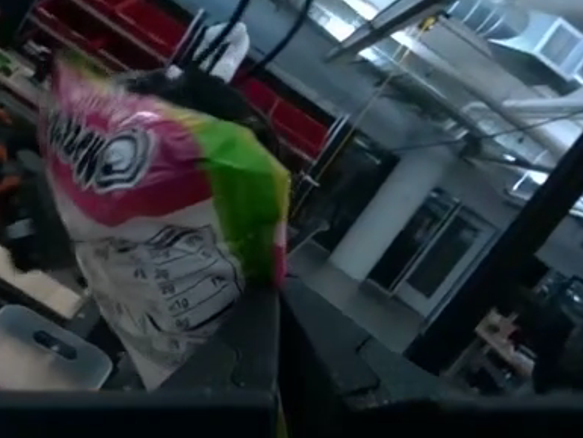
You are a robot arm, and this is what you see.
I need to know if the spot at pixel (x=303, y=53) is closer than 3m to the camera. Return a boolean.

False

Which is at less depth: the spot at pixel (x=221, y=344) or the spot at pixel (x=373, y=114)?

The spot at pixel (x=221, y=344) is in front.

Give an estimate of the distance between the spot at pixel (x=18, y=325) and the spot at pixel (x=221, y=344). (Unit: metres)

Straight line: 0.645m.

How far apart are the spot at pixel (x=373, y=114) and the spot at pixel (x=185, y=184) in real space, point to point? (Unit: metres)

approx 4.797m

